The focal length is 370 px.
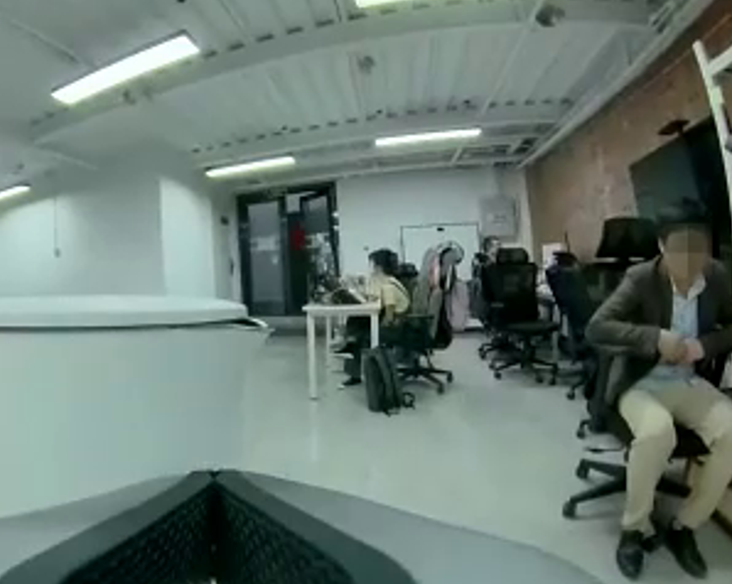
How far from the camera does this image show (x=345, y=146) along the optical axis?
4888mm

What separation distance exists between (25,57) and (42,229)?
115.60 inches

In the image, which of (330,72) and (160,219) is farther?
(160,219)

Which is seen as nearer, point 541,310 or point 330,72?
point 330,72

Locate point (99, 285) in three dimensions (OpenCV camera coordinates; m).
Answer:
(-3.255, -0.089, 3.822)

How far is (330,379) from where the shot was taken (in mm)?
3515

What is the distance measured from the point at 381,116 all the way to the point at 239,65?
222.0cm

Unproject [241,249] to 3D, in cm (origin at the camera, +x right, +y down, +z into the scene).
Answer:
(-168.1, -61.1, 496.9)

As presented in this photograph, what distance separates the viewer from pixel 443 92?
3916 mm

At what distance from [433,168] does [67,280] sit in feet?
17.112

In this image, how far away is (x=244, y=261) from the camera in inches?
196.03

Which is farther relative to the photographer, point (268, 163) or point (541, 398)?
point (268, 163)

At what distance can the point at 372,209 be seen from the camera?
523.5 centimetres

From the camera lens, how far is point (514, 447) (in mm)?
2172

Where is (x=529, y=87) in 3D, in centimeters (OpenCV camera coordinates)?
(186.4, -212.7, 390.4)

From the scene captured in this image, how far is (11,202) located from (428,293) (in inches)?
224.75

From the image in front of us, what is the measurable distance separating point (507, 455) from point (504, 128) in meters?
4.151

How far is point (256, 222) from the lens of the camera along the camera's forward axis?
4.993 meters

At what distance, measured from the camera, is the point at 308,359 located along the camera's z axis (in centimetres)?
425.5

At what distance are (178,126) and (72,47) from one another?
180.5 centimetres

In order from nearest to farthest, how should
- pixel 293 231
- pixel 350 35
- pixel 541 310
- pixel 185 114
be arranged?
pixel 350 35, pixel 185 114, pixel 541 310, pixel 293 231

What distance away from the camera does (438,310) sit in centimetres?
319.3

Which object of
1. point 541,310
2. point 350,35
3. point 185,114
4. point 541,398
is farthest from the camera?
point 541,310
